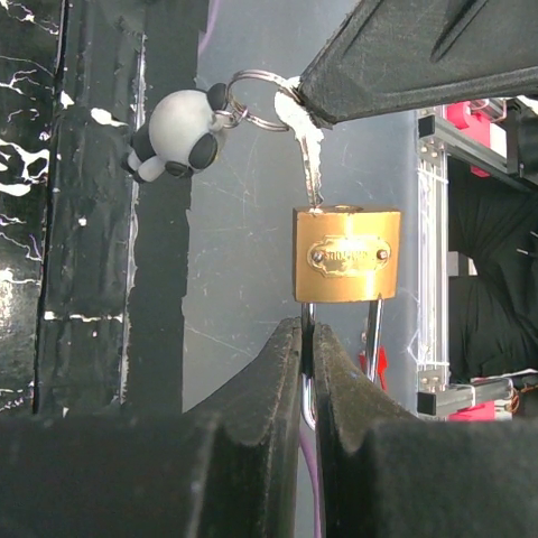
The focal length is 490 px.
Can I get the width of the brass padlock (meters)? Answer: That'd be about 0.029 m.
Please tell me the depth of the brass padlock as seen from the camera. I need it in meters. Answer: The camera is 0.130 m from the brass padlock.
